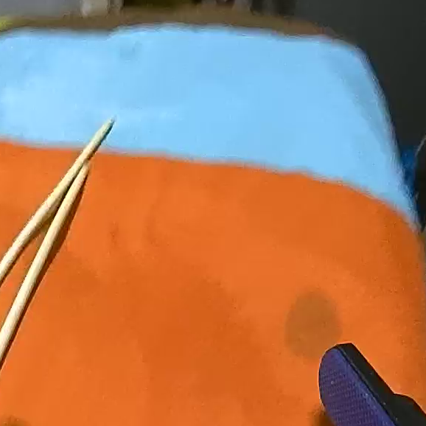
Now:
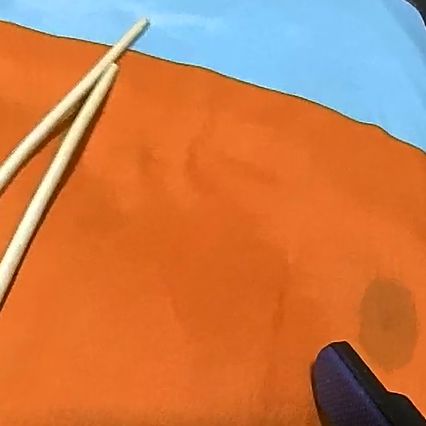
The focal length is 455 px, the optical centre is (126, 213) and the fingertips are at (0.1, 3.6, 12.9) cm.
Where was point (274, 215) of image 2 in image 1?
[215, 262]
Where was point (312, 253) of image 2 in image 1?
[247, 288]
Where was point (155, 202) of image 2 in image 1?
[120, 266]
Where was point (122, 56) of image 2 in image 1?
[93, 153]
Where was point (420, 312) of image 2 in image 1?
[345, 320]
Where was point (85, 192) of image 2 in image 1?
[67, 266]
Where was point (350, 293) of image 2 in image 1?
[279, 315]
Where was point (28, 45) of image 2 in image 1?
[18, 155]
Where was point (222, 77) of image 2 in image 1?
[172, 157]
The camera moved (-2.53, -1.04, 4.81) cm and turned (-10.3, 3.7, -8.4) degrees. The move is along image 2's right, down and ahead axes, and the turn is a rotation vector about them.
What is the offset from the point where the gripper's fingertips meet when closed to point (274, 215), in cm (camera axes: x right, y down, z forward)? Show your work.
Match in image 1: (215, 262)
Lens distortion: small
Without the rotation = (215, 262) rotated by (10.3, -3.7, 8.4) degrees = (182, 190)
Disparity in x = 182 - 274 = -92 px
Pixels from centre = 182 - 126 = 56 px
Depth = (focal length · move right - pixels from centre · move ahead) / disparity = (455 · (-2.53) - 56 · 4.81) / (-92) = (-1151.15 - 269.36) / (-92) = -1420.51 / (-92) = 15.4 cm
Right of the camera ≈ 5.2 cm
Down from the camera ≈ 0.1 cm
Offset = (right, down, depth) - fingertips = (5.2, 0.1, 15.4) - (0.1, 3.6, 12.9) = (5.1, -3.5, 2.5) cm
Between the fingers? no
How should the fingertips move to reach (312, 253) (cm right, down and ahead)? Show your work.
Match in image 1: (247, 288)
Lens distortion: large, but it mostly cancels out here
Without the rotation = (247, 288) rotated by (10.3, -3.7, 8.4) degrees = (208, 220)
Disparity in x = 208 - 312 = -104 px
Pixels from centre = 208 - 126 = 82 px
Depth = (focal length · move right - pixels from centre · move ahead) / disparity = (455 · (-2.53) - 82 · 4.81) / (-104) = (-1151.15 - 394.42) / (-104) = -1545.57 / (-104) = 14.9 cm
Right of the camera ≈ 6.5 cm
Down from the camera ≈ 1.4 cm
Offset = (right, down, depth) - fingertips = (6.5, 1.4, 14.9) - (0.1, 3.6, 12.9) = (6.4, -2.2, 2.0) cm
Between the fingers? no
